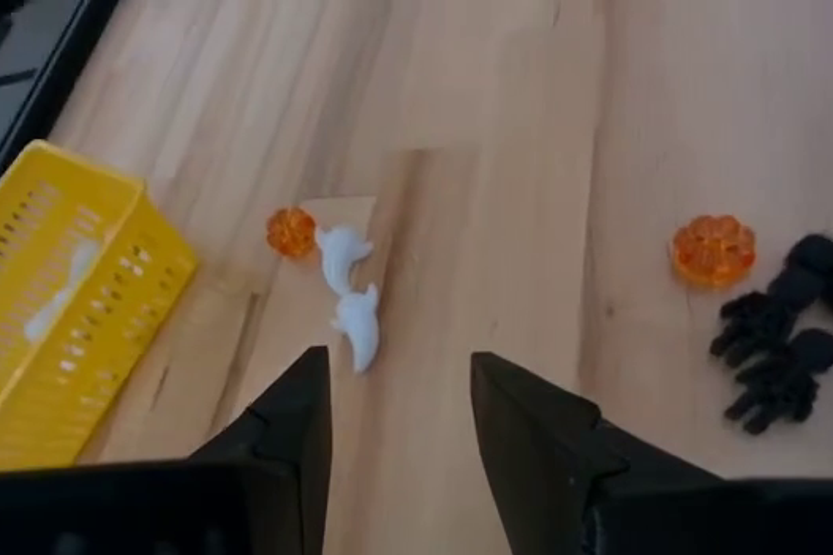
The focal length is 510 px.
tool tip to the yellow bin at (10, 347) (cm): 27.7
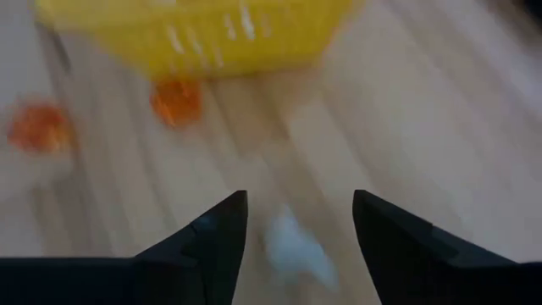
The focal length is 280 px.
tool tip to the yellow bin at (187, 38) (cm): 7.8
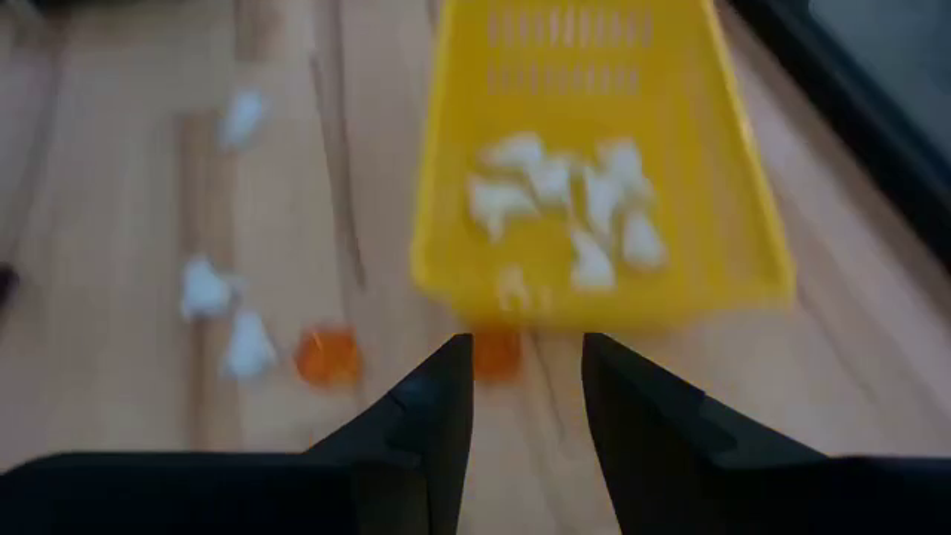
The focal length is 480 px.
tool tip to the yellow bin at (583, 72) (cm): 17.6
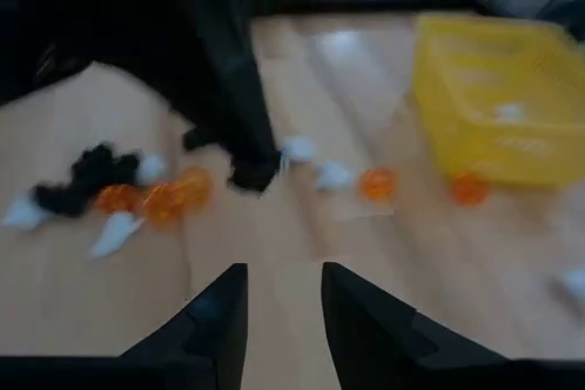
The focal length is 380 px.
tool tip to the yellow bin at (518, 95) (cm): 33.9
